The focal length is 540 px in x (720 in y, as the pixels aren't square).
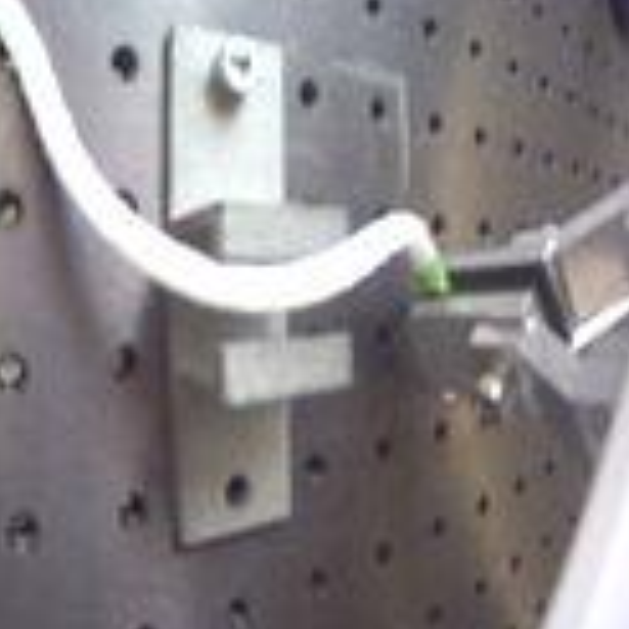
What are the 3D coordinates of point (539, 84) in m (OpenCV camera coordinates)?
(0.100, -0.077, 0.217)

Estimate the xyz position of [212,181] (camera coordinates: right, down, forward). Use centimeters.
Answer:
(-2.3, -2.3, 11.9)

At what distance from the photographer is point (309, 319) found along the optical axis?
5.49 inches

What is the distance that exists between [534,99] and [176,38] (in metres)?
0.156

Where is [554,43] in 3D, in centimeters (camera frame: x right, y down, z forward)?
(11.0, -9.3, 21.8)

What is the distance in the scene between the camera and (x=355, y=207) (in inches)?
5.81

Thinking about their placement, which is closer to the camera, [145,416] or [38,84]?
[38,84]

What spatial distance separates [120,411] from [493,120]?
150 millimetres

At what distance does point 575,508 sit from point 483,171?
13.7 cm

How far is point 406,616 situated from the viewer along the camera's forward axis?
16.4cm

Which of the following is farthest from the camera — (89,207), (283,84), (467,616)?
(467,616)

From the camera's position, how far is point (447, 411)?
172 millimetres

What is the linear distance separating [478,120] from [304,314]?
0.298 ft

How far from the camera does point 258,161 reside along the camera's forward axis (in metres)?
0.126

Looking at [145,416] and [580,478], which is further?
[580,478]

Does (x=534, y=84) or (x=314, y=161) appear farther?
(x=534, y=84)

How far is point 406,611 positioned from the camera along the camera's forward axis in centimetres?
16.4

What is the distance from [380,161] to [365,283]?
0.028 m

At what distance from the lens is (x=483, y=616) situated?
190 millimetres

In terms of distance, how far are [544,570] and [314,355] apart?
17.4cm

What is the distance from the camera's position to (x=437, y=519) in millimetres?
175

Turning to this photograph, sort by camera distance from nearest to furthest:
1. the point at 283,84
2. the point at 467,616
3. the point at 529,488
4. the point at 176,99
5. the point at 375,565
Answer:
the point at 176,99
the point at 283,84
the point at 375,565
the point at 467,616
the point at 529,488

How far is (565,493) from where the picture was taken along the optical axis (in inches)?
8.88
